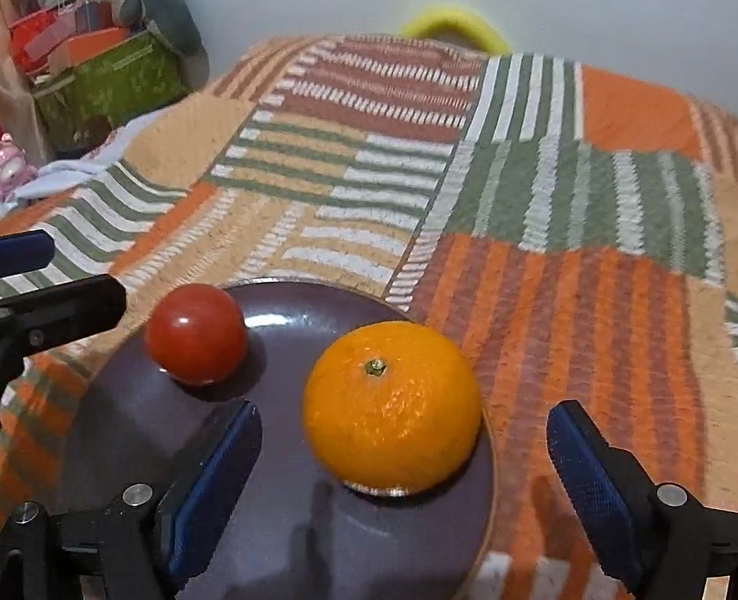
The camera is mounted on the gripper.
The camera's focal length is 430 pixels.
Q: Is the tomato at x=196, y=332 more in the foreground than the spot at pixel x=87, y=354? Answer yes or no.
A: yes
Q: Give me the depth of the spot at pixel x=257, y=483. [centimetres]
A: 17.1 cm
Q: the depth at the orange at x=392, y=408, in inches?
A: 5.5 in
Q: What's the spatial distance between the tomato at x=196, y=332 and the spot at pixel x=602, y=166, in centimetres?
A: 29.7 cm
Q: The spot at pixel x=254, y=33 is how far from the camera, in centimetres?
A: 120.0 cm
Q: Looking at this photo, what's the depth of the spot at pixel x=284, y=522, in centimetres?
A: 15.9 cm
